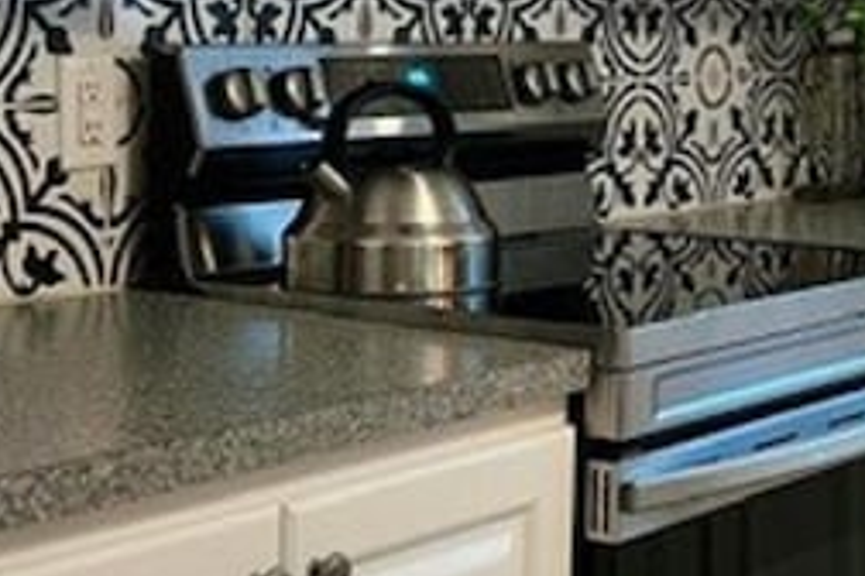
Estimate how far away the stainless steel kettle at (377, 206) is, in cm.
231.4
